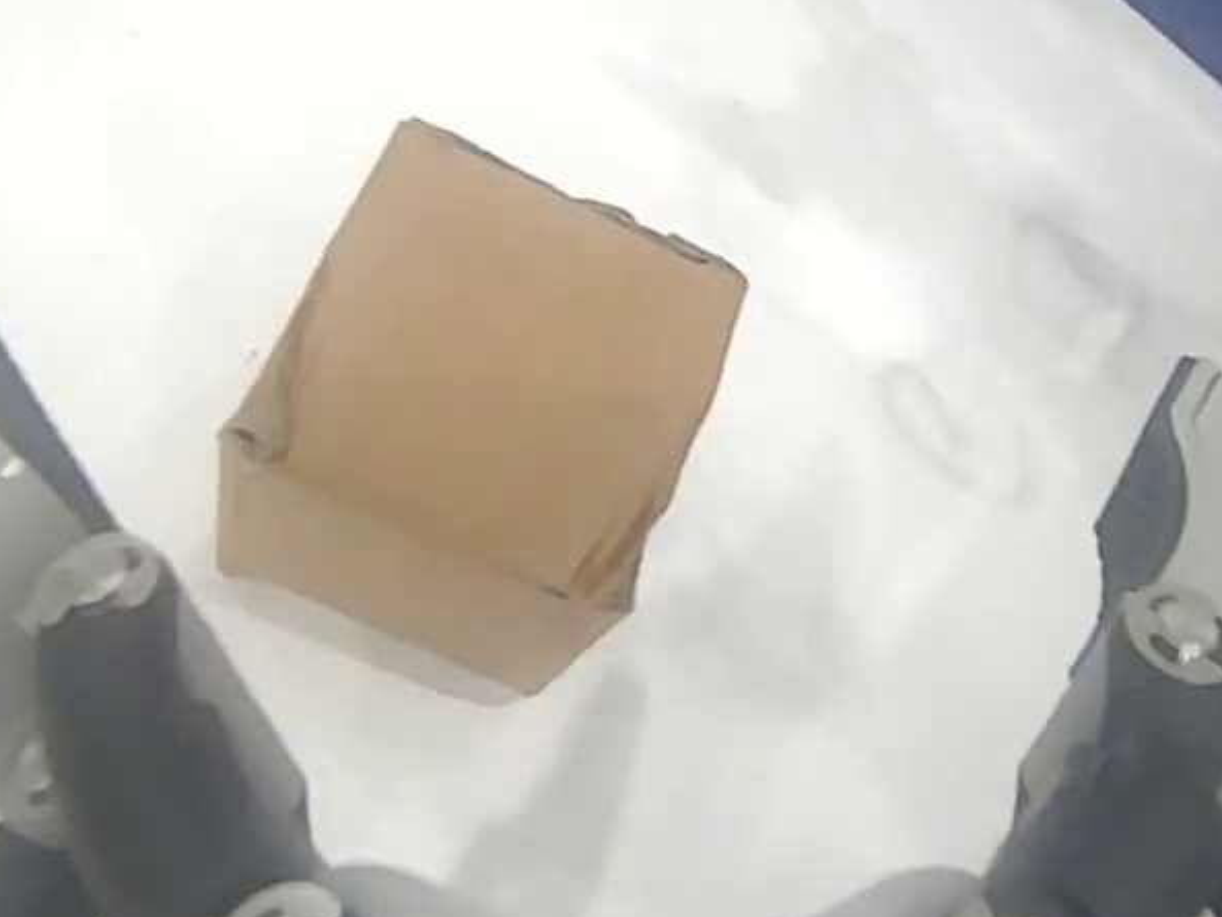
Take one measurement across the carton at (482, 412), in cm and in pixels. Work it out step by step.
Actual span ≈ 7.5 cm
Edge pixels: (282, 331), (672, 490)
Span in pixels = √((672 − 282)² + (490 − 331)²) = 421 px
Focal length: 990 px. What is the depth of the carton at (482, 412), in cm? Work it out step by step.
Distance from the camera = focal length × actual span / span in pixels = 990 × 7.5 / 421 = 17.6 cm
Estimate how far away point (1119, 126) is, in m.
0.44
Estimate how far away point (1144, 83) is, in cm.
46.6
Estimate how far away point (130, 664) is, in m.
0.07
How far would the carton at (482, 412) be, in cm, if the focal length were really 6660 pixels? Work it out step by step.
Distance from the camera = focal length × actual span / span in pixels = 6660 × 7.5 / 421 = 118.6 cm
